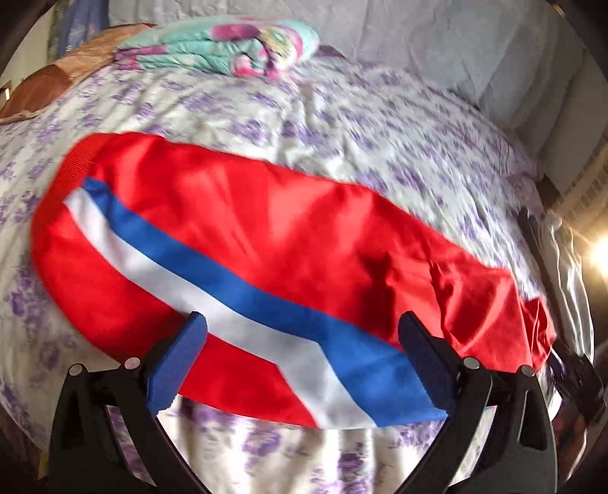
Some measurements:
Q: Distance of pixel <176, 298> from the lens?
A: 11.2 cm
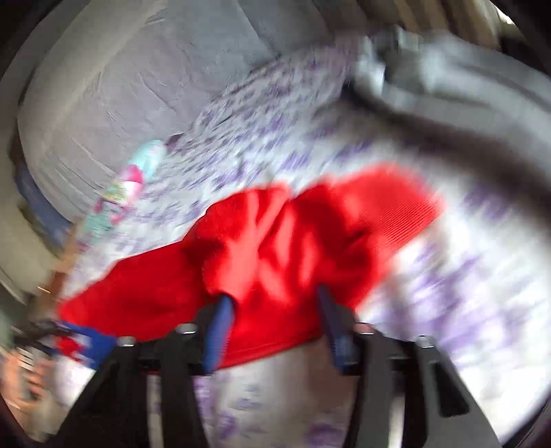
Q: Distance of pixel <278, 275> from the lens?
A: 12.7 cm
